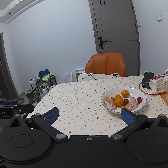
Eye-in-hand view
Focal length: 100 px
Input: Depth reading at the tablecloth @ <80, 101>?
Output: approximately 20.0 in
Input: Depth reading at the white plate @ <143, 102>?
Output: approximately 13.6 in
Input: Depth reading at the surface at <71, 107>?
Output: approximately 18.2 in
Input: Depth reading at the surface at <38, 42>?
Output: approximately 74.7 in
